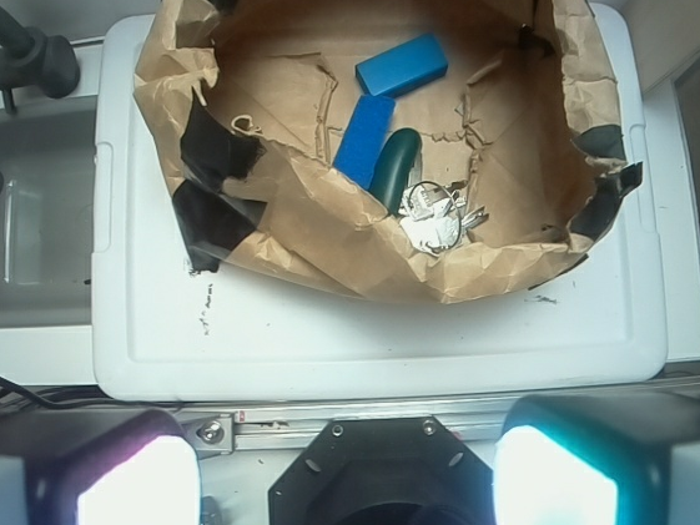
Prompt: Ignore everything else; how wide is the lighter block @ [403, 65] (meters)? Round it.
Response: 0.03 meters

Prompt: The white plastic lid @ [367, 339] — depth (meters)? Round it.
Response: 0.28 meters

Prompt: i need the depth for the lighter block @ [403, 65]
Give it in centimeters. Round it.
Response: 29 centimeters

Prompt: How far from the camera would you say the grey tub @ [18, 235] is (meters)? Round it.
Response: 0.31 meters

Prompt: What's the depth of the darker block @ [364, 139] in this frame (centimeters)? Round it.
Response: 28 centimeters

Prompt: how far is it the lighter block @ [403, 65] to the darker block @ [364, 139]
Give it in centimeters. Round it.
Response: 7 centimeters

